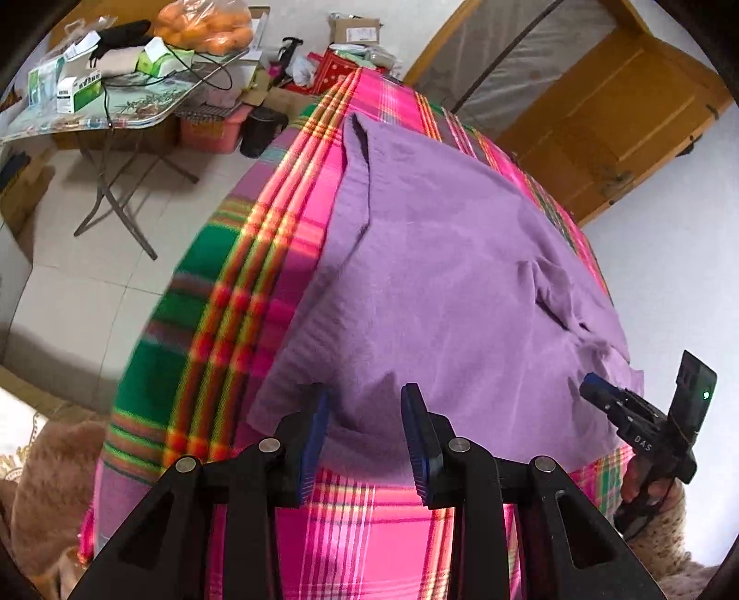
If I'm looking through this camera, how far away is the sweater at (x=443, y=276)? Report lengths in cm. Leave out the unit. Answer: 19.3
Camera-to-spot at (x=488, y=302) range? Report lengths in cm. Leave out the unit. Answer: 20.5
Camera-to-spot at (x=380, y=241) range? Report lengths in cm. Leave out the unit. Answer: 17.7
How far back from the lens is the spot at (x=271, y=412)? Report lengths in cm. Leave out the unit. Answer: 11.5
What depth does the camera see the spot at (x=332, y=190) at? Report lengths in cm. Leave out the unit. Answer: 19.6
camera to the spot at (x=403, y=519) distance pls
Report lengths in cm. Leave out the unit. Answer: 12.5
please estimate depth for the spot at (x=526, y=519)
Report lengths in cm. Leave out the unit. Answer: 5.5
